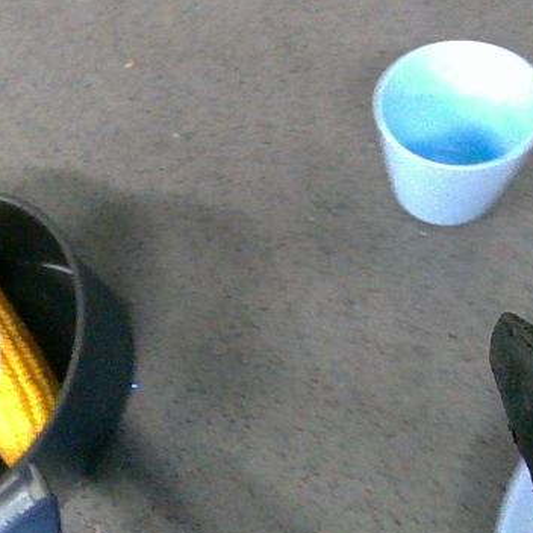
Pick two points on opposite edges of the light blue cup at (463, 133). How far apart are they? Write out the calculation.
Actual span: about 7.8 cm
Endpoints: (381, 75), (516, 171)
Span in pixels = sqrt((516 - 381)^2 + (171 - 75)^2) = 166 px
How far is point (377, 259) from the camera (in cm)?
34.9
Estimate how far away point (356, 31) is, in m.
0.44
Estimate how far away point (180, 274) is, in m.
0.38
